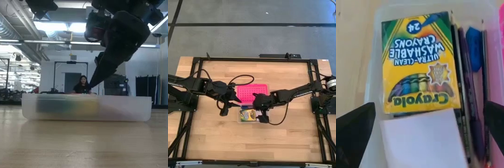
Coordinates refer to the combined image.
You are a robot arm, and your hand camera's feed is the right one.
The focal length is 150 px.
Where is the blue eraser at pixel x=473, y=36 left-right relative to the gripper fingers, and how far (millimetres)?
Right 54 millimetres
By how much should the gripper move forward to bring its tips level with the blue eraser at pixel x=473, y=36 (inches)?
Roughly 3.4 inches
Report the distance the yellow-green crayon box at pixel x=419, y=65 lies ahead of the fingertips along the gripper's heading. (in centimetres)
Roughly 4.3 centimetres
